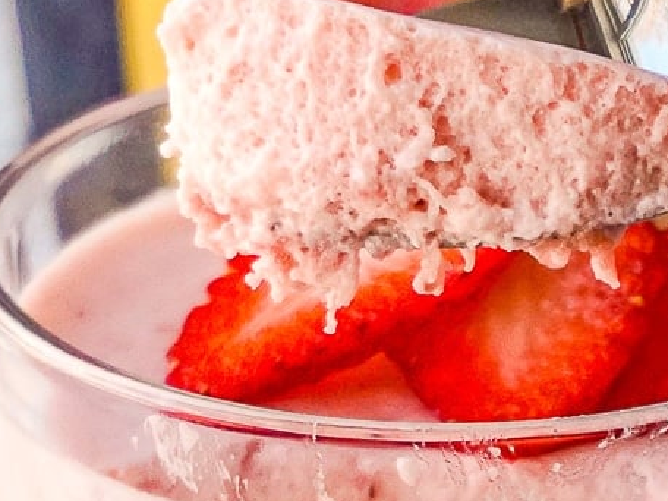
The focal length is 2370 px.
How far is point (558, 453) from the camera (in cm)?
17.6
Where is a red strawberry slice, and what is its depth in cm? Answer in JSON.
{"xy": [296, 325], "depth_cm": 19.7}
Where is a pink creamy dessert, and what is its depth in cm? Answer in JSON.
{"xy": [422, 135], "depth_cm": 18.1}
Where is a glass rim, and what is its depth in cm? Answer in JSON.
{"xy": [441, 434], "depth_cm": 17.4}
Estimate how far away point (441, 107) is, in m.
0.182
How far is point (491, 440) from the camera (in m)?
0.174
